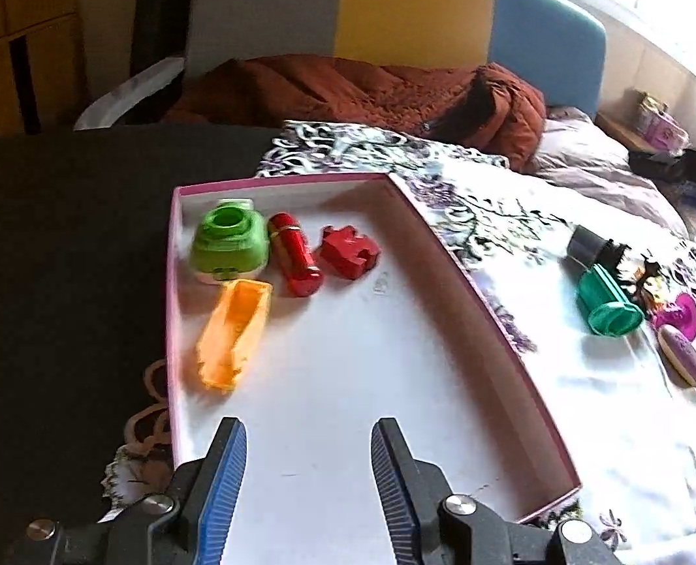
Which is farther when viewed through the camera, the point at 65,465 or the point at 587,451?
the point at 587,451

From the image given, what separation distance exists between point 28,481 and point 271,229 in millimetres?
225

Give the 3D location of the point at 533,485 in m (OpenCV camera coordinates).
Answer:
(0.105, 0.107, 0.183)

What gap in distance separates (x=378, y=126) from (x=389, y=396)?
0.526 metres

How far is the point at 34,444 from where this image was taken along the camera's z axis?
154 millimetres

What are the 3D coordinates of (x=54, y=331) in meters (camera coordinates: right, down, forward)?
(-0.190, 0.028, 0.210)

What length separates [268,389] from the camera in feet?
0.679

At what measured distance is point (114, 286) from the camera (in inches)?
9.71

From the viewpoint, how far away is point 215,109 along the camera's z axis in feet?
2.303

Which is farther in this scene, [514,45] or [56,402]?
[514,45]

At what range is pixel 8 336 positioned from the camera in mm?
198

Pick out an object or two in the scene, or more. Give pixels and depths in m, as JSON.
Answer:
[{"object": "green toy", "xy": [229, 244], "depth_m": 0.239}, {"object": "teal spool", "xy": [608, 303], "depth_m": 0.278}, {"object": "red cylinder", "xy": [296, 256], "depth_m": 0.257}, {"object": "black cylinder", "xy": [588, 244], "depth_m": 0.344}, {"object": "rust-coloured garment", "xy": [356, 88], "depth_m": 0.720}]

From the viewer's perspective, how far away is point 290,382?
0.212m

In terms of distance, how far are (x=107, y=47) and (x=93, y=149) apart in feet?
3.266

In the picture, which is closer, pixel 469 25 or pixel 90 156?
pixel 90 156

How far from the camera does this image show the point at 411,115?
0.660 m

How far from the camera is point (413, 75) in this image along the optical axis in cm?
77.2

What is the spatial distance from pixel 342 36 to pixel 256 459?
92.1cm
